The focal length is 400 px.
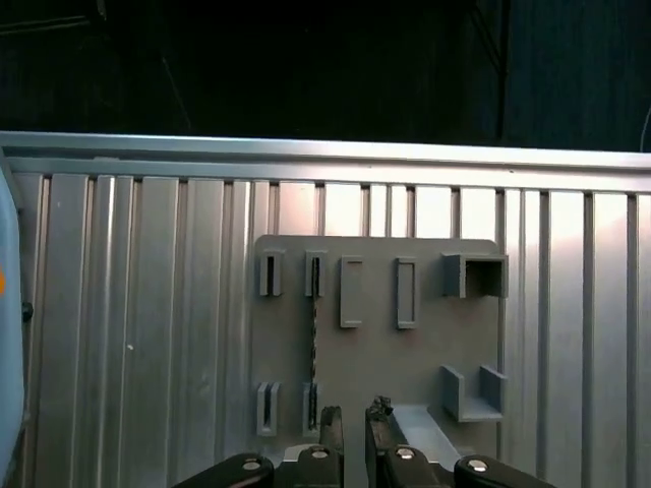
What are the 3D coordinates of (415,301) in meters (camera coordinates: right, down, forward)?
(0.075, 0.043, 0.331)

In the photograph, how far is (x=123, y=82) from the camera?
1.146 m

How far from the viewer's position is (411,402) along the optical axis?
33.9 centimetres

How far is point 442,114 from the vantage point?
1.156 m

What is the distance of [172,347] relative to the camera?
0.344m

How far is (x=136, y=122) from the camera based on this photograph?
1141mm

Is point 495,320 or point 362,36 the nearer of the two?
point 495,320

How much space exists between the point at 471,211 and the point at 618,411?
0.216m

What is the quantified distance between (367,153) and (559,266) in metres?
0.196

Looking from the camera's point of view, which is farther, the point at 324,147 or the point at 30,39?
the point at 30,39

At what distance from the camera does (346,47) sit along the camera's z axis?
45.65 inches

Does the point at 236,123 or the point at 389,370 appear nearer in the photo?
the point at 389,370

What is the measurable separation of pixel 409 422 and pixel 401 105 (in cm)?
102.2

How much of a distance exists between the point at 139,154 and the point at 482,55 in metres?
1.140

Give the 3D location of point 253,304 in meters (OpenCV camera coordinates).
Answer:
(-0.059, 0.047, 0.342)

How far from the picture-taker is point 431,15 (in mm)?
1170

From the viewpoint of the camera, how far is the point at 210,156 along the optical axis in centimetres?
35.0

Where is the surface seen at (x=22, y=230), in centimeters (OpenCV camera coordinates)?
(-25.9, -1.7, 34.2)

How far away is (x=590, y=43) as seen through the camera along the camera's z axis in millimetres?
1196

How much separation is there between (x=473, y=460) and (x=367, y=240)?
0.243 meters

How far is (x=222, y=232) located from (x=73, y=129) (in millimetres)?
1063
